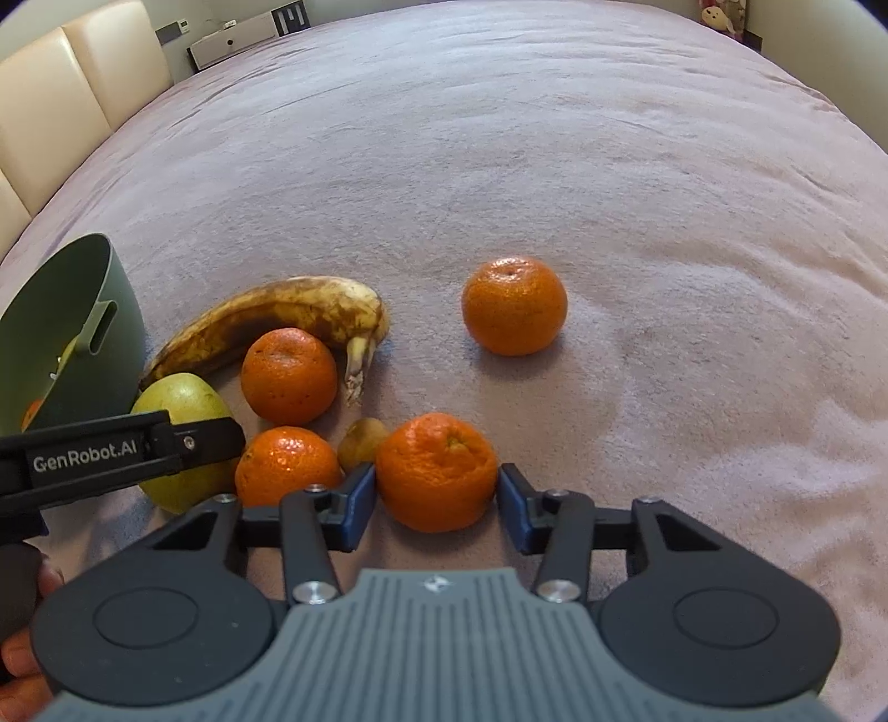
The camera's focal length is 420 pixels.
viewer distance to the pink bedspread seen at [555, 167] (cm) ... 27.6
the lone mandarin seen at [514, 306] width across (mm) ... 48
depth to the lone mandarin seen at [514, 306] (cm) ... 17.3
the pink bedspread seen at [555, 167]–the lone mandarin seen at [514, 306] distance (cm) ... 17.2
